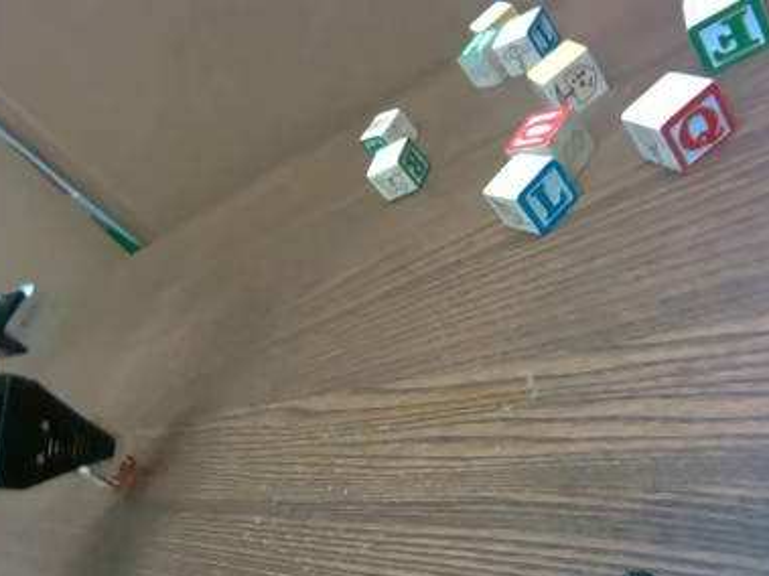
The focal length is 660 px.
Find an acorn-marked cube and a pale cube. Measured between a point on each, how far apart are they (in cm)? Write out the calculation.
Acorn-marked cube: pixel (678, 122), depth ≈ 29.1 cm
Pale cube: pixel (567, 78), depth ≈ 38.5 cm
Gap across the image ≈ 6.1 cm
Depth gap = 38.5 - 29.1 = 9.4 cm
Straight-line distance = √(gap across the image² + depth gap²) = √(6.1² + 9.4²) = 11.2 cm
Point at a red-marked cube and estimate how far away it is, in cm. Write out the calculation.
Location: (552, 134)
Edges: (521, 125), (593, 148)
Apparent size = √((593 - 521)² + (148 - 125)²) = 76 px
Real size ≈ 4.1 cm
Distance from the camera = focal length × real size / apparent size = 660 × 4.1 / 76 = 35.6 cm
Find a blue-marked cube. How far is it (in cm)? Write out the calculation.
Location: (530, 193)
Edges: (505, 166), (559, 220)
Apparent size = √((559 - 505)² + (220 - 166)²) = 76 px
Real size ≈ 4.1 cm
Distance from the camera = focal length × real size / apparent size = 660 × 4.1 / 76 = 35.6 cm
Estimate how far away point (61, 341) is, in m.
1.037
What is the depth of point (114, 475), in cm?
55.0
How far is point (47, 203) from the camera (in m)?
1.088
